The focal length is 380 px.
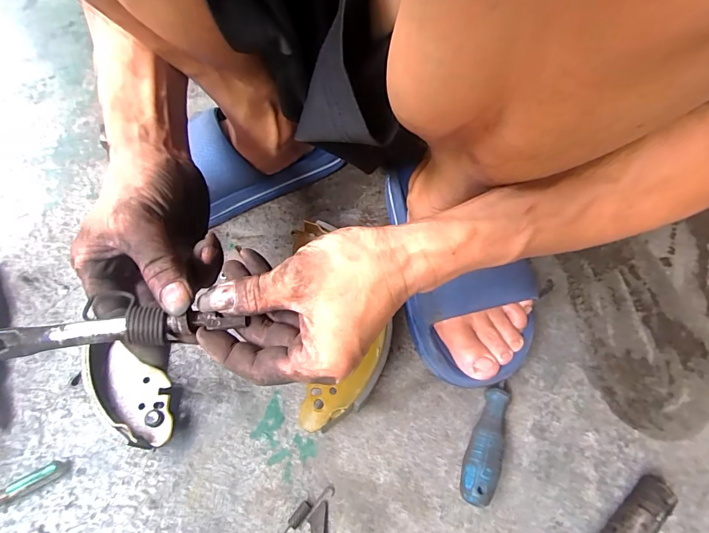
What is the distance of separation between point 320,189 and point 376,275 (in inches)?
12.01

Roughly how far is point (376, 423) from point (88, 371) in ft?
0.84

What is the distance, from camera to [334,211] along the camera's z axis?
46.9cm

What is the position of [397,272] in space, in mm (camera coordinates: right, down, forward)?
(23, 4, 213)

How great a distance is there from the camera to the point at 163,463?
0.31 meters

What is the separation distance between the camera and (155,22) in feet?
0.69

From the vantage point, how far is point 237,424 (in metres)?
0.33

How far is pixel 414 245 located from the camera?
0.708 feet

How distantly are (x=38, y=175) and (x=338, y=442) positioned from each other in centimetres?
50.3

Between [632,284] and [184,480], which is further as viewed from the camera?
[632,284]

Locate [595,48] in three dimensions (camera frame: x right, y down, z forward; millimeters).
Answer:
(59, -54, 101)

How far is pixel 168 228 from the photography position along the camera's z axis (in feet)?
0.75

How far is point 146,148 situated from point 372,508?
1.058ft

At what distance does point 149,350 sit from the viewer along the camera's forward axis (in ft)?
0.71

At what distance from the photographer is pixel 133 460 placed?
1.011 ft

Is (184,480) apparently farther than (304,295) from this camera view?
Yes

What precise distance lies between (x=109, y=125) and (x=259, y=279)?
160 mm

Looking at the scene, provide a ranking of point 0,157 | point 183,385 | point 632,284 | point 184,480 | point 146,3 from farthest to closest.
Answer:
point 0,157 → point 632,284 → point 183,385 → point 184,480 → point 146,3

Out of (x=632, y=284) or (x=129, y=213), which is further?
(x=632, y=284)

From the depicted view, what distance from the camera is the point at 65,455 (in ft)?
1.00

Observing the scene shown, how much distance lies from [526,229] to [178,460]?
326 millimetres

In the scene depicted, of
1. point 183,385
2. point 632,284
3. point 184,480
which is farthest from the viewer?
point 632,284

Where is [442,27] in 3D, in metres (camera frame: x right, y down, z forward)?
(0.028, -0.077, 0.129)
